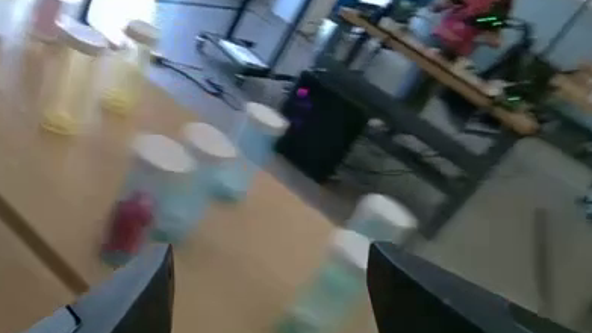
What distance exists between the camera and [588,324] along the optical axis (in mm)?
3245

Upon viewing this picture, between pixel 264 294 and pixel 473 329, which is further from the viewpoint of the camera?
pixel 264 294

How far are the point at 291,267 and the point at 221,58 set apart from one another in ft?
11.594

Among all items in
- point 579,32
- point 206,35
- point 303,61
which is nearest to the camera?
point 206,35

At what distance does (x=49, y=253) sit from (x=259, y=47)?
396.5cm

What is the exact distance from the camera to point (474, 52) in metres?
3.540

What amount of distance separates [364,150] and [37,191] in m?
3.338

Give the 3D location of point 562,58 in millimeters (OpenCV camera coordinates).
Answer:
(2231, -914, 4478)

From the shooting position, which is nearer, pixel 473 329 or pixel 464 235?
pixel 473 329

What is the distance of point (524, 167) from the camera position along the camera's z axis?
217.05 inches

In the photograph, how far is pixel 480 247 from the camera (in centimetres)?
339.1

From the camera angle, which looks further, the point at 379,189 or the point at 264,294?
the point at 379,189

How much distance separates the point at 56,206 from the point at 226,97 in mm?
2964

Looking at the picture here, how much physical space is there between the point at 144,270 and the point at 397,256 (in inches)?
1.92

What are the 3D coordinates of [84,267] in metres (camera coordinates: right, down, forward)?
(-0.095, 0.045, 0.208)

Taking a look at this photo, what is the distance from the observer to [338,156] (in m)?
2.900

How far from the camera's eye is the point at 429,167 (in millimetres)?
3399

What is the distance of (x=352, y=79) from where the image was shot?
2.951m

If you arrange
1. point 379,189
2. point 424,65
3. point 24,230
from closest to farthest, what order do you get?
point 24,230, point 424,65, point 379,189

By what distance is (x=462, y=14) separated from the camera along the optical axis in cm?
357.9

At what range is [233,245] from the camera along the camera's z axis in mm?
280

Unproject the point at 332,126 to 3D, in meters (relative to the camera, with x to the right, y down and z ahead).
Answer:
(0.196, -0.227, 2.859)
